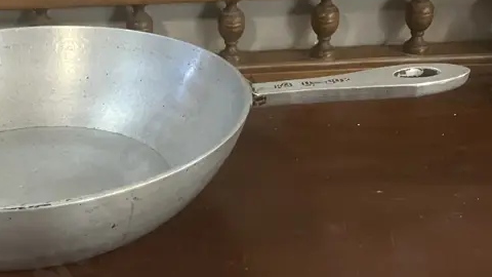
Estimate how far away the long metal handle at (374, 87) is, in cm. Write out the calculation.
Edges: (252, 91), (468, 77)
Physical size ≈ 15.2 cm
Apparent size = √((468 − 252)² + (91 − 77)²) = 216 px
Focal length ≈ 850 px
Depth = focal length × physical size / apparent size = 850 × 15.2 / 216 = 59.8 cm
